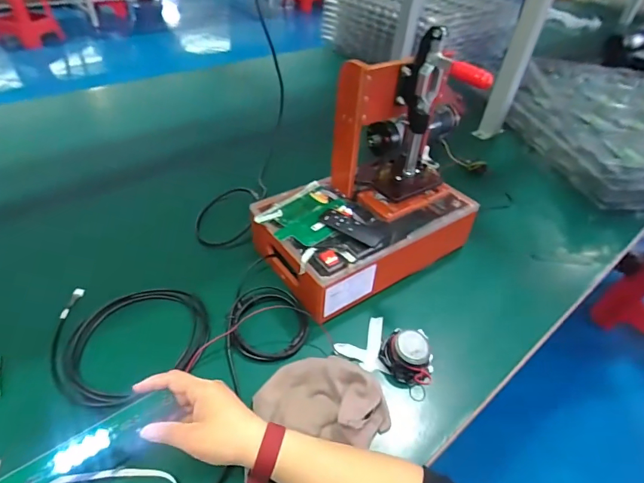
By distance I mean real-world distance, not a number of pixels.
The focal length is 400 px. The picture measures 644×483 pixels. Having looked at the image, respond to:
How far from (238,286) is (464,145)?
2.305 feet

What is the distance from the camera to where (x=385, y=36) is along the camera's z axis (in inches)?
50.97

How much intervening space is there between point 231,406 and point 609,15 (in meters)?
2.540

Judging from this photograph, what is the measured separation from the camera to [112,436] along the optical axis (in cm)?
39.1

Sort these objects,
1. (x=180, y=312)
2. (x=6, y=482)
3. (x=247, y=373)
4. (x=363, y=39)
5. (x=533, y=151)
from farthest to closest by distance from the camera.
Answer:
(x=363, y=39) → (x=533, y=151) → (x=180, y=312) → (x=247, y=373) → (x=6, y=482)

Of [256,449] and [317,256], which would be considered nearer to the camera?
[256,449]

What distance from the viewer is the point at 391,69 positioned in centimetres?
53.0

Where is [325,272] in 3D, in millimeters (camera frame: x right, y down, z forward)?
(5, 43, 541)

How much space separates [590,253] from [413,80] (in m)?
0.561

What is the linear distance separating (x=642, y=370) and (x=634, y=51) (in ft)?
3.788

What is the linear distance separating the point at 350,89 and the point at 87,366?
0.503 metres

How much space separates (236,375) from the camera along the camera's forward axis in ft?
1.664

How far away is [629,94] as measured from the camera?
102.2cm

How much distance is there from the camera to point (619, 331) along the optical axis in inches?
56.27

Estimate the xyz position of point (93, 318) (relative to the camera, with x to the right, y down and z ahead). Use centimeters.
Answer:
(-31.2, 10.6, 54.2)

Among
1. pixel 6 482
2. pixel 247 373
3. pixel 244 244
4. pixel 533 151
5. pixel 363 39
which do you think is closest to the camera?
pixel 6 482

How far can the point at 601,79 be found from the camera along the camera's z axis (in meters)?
1.098

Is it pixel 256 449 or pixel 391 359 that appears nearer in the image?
pixel 256 449

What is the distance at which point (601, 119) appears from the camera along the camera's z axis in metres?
0.909

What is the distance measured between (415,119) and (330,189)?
182 millimetres

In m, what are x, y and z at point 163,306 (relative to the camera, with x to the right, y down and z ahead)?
(-0.227, 0.093, 0.568)

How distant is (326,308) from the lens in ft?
1.834

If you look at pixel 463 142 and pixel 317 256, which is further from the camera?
pixel 463 142
